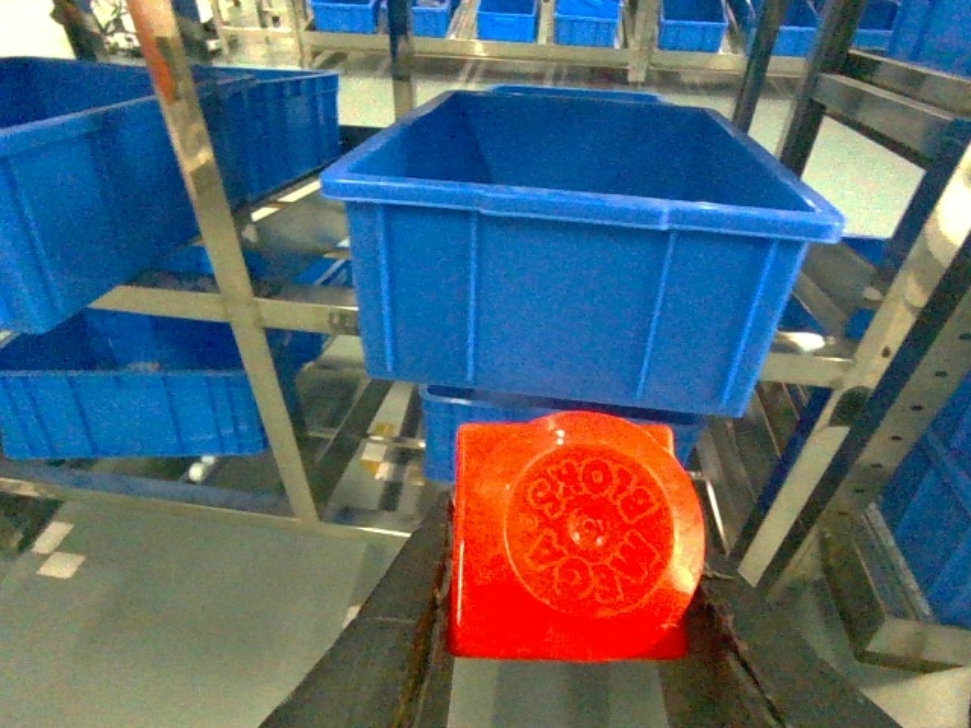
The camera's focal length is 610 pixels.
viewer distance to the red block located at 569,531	3 inches
